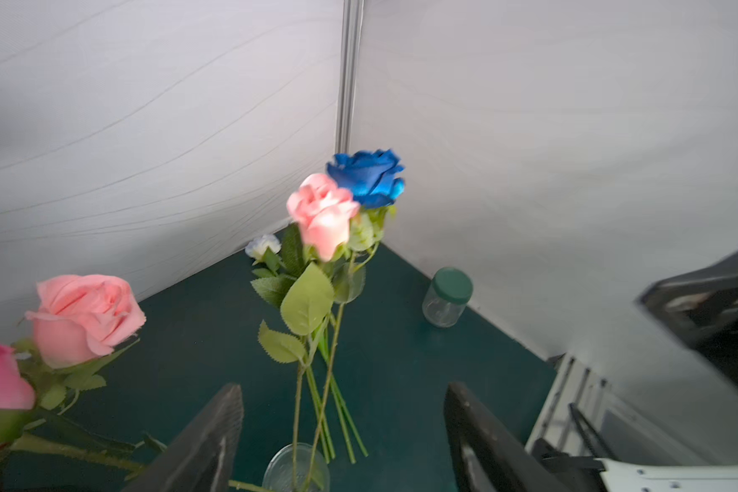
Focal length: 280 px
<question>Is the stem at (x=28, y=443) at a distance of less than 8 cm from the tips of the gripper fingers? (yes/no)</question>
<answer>No</answer>
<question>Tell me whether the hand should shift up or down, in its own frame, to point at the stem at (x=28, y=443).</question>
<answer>Down</answer>
